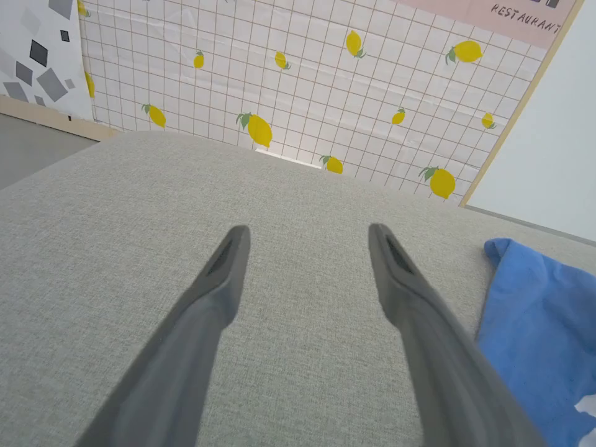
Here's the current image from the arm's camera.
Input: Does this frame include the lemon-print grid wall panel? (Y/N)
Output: Y
